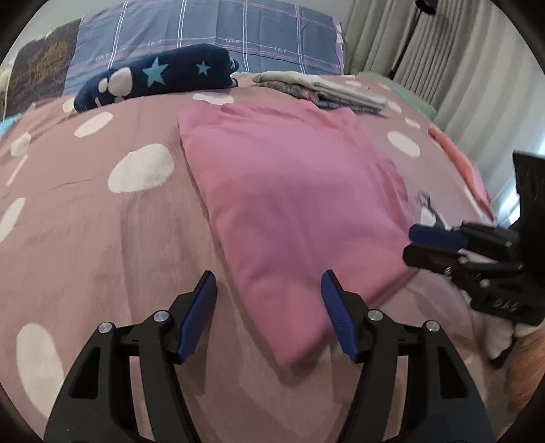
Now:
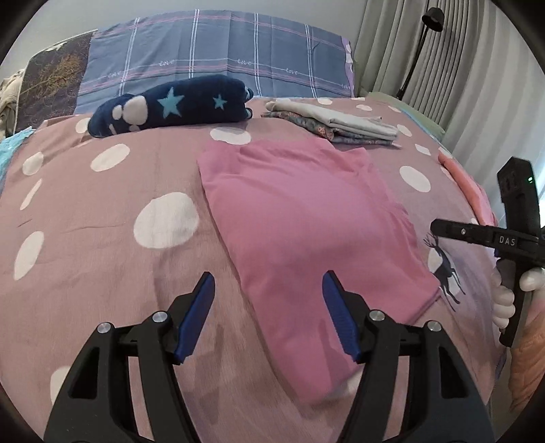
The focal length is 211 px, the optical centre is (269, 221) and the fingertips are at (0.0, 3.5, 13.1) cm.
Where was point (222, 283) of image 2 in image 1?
[192, 228]
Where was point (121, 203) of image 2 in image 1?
[98, 159]
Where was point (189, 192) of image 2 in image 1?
[166, 143]
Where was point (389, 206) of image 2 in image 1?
[376, 160]
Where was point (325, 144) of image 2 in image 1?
[310, 105]
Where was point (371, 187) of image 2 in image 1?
[357, 141]
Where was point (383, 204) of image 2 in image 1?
[370, 157]
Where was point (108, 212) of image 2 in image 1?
[85, 169]
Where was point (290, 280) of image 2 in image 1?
[269, 223]
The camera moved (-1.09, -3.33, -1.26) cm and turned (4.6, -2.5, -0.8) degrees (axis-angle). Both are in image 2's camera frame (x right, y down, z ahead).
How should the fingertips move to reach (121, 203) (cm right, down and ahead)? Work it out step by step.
In image 1: (98, 159)
Lens distortion: too large to triangulate
Estimated depth ≈ 17.9 cm
Right of the camera ≈ -15.5 cm
Down from the camera ≈ -1.9 cm
Offset = (right, down, depth) − fingertips = (-15.5, -1.9, 17.9) − (0.0, 3.5, 13.1) = (-15.5, -5.4, 4.8) cm
Would closing now pinch that exact spot? no
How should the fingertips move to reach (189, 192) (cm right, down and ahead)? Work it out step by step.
In image 1: (166, 143)
Lens distortion: too large to triangulate
Estimated depth ≈ 20.5 cm
Right of the camera ≈ -8.3 cm
Down from the camera ≈ -3.0 cm
Offset = (right, down, depth) − fingertips = (-8.3, -3.0, 20.5) − (0.0, 3.5, 13.1) = (-8.3, -6.5, 7.4) cm
Would closing now pinch that exact spot? no
